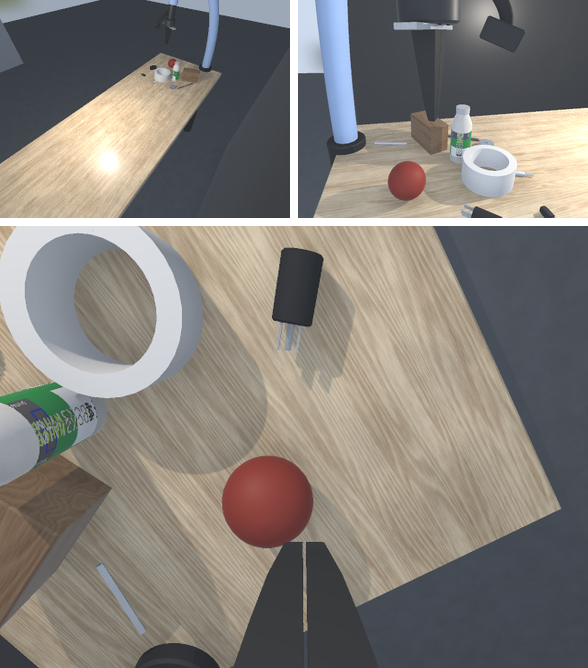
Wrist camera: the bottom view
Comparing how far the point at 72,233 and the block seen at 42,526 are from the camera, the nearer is the point at 72,233.
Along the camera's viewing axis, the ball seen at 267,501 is 9.2in out.
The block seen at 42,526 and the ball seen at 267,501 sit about 5.8in from each other.
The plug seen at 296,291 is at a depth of 8.7in.
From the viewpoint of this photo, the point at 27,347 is 8.6in away.
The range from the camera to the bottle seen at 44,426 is 8.4in.
